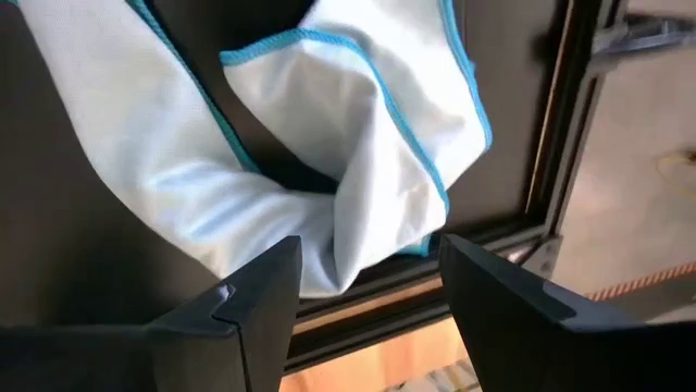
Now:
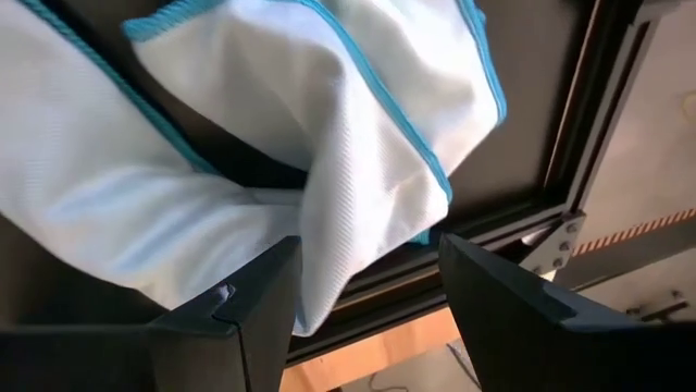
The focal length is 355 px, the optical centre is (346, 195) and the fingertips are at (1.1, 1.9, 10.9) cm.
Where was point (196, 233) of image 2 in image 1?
[247, 216]
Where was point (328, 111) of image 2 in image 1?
[361, 124]
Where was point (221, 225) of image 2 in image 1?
[267, 213]
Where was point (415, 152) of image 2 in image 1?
[421, 166]
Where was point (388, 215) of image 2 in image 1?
[399, 216]
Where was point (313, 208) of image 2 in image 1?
[343, 202]
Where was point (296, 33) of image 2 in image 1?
[344, 66]
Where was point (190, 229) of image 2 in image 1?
[243, 212]
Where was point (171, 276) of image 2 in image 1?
[227, 247]
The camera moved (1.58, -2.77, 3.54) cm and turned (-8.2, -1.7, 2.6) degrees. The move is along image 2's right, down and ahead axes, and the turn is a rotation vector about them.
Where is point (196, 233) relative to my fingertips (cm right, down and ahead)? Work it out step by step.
In image 1: (247, 216)
Lens distortion: small
With the camera's turn undone = (247, 216) rotated by (8.2, 1.7, -2.6) degrees = (258, 169)
Parallax in y = 169 - 233 = -64 px
Pixels from centre = 169 - 195 = -26 px
Depth = (focal length · move down - pixels from centre · move ahead) / parallax = (355 · (-2.77) - (-26) · 3.54) / (-64) = (-983.35 - (-92.04)) / (-64) = -891.31 / (-64) = 13.9 cm
Right of the camera = (x - centre x) · depth / focal length = (196 - 346) · 13.9 / 355 = -5.9 cm
Down from the camera = (y - centre y) · depth / focal length = (233 - 195) · 13.9 / 355 = 1.5 cm
Offset = (right, down, depth) - fingertips = (-5.9, 1.5, 13.9) - (1.1, 1.9, 10.9) = (-7.0, -0.4, 3.0) cm
Between the fingers? no
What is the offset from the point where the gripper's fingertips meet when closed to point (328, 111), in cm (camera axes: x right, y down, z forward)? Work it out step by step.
In image 1: (361, 124)
Lens distortion: small
With the camera's turn undone = (361, 124) rotated by (8.2, 1.7, -2.6) degrees = (368, 68)
Parallax in y = 68 - 111 = -43 px
Pixels from centre = 68 - 195 = -127 px
Depth = (focal length · move down - pixels from centre · move ahead) / parallax = (355 · (-2.77) - (-127) · 3.54) / (-43) = (-983.35 - (-449.58)) / (-43) = -533.77 / (-43) = 12.4 cm
Right of the camera = (x - centre x) · depth / focal length = (328 - 346) · 12.4 / 355 = -0.6 cm
Down from the camera = (y - centre y) · depth / focal length = (111 - 195) · 12.4 / 355 = -2.9 cm
Offset = (right, down, depth) - fingertips = (-0.6, -2.9, 12.4) - (1.1, 1.9, 10.9) = (-1.7, -4.8, 1.5) cm
Between the fingers? no
